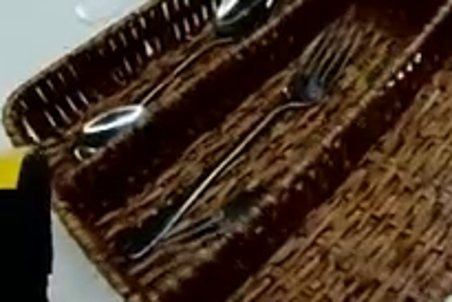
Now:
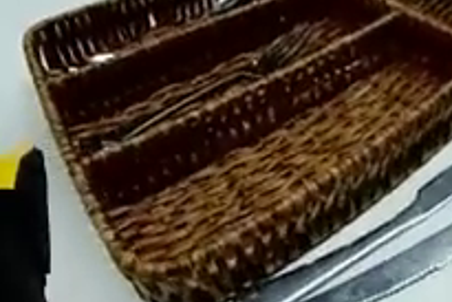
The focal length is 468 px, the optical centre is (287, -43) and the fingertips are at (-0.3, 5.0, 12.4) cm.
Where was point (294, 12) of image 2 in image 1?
[320, 11]
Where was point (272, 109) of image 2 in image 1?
[345, 151]
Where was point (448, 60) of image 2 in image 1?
out of view
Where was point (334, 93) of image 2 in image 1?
[402, 110]
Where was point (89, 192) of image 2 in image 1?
out of view
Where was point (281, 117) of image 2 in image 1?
[354, 157]
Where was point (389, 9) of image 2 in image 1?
out of view
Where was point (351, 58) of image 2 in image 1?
[415, 65]
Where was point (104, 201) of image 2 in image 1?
out of view
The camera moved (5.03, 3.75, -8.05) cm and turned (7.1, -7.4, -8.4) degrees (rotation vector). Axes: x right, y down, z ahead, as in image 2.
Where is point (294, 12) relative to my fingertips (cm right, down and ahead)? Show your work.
Match in image 1: (320, 11)
Lens distortion: small
Without the rotation = (320, 11) rotated by (-7.1, 7.4, 8.4) degrees = (370, 81)
Disparity in x = 370 - 294 = 76 px
Pixels from centre = 370 - 287 = 83 px
Depth = (focal length × move right - pixels from centre × move ahead) / disparity = (468 × 5.03 - 83 × (-8.05)) / 76 = (2354.04 - (-668.15)) / 76 = 3022.19 / 76 = 39.8 cm
Right of the camera = (x - centre x) × depth / focal length = (294 - 287) × 39.8 / 468 = 0.6 cm
Down from the camera = (y - centre y) × depth / focal length = (12 - (-43)) × 39.8 / 468 = 4.7 cm
From the fingertips = (right, down, depth) - fingertips = (0.6, 4.7, 39.8) - (-0.3, 5.0, 12.4) = (0.9, -0.3, 27.4) cm
Between the fingers? no
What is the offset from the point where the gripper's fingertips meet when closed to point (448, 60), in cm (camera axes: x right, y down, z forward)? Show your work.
Match in image 1: out of view, so can't triangulate
Estimated depth ≈ 31.8 cm
Right of the camera ≈ 11.7 cm
Down from the camera ≈ 7.5 cm
From the fingertips = (right, down, depth) - fingertips = (11.7, 7.5, 31.8) - (-0.3, 5.0, 12.4) = (12.0, 2.5, 19.4) cm
Between the fingers? no
